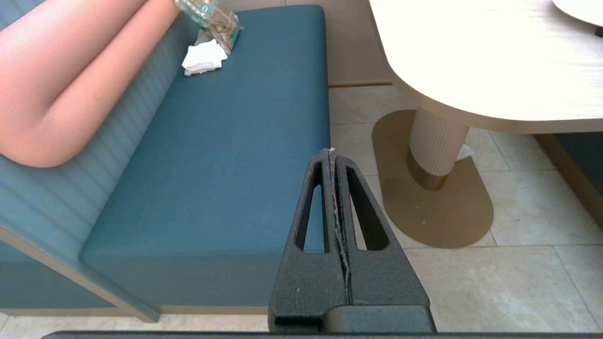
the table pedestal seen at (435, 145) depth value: 105 centimetres
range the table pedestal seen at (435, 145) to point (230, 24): 87 centimetres
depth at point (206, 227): 62 centimetres
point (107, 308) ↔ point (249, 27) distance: 110 centimetres
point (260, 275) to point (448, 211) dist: 79 centimetres
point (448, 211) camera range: 114 centimetres
